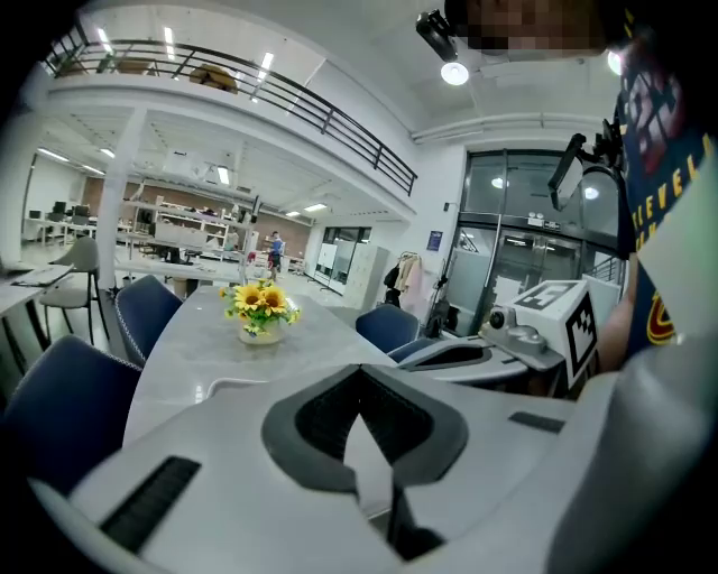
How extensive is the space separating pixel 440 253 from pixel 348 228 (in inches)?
142.50

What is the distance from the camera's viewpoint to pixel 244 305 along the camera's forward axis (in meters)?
0.385

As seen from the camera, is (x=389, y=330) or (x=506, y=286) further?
(x=506, y=286)

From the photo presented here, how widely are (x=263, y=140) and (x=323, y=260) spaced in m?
4.635

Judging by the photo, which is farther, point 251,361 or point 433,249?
point 433,249

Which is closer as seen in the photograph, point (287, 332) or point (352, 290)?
point (287, 332)

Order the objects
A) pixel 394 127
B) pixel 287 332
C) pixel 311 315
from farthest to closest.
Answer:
pixel 394 127 > pixel 311 315 > pixel 287 332

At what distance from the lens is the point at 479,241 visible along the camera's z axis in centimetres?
308.2

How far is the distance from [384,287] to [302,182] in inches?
132.22

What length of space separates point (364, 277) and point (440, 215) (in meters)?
2.441

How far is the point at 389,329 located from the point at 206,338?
0.854m

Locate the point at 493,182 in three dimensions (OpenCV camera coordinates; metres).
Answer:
(3.056, -2.300, 2.896)

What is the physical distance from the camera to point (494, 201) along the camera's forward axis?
2.886 meters

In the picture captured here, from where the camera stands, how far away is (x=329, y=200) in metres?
4.530

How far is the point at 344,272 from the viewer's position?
5.663 m

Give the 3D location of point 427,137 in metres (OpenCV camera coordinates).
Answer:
(1.831, -3.851, 3.444)

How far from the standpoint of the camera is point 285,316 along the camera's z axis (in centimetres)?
44.8

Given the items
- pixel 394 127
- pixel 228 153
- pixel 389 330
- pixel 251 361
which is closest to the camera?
pixel 251 361

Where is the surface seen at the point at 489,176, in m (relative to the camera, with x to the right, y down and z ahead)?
(3.040, -2.478, 2.945)

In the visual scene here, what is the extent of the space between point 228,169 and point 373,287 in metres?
4.445

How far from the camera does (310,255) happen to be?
6.785 m

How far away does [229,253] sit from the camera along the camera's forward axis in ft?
6.614

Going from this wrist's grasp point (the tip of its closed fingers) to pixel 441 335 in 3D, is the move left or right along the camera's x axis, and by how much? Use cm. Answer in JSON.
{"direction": "right", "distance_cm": 176.9}

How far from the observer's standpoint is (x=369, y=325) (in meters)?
1.041

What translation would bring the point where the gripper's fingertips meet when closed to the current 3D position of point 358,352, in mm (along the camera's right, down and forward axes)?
(-8, 188, 451)

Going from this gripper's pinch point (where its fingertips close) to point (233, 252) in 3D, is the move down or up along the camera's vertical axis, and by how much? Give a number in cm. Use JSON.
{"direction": "up", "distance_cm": 48.7}

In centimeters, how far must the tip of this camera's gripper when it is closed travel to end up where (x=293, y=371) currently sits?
36.0
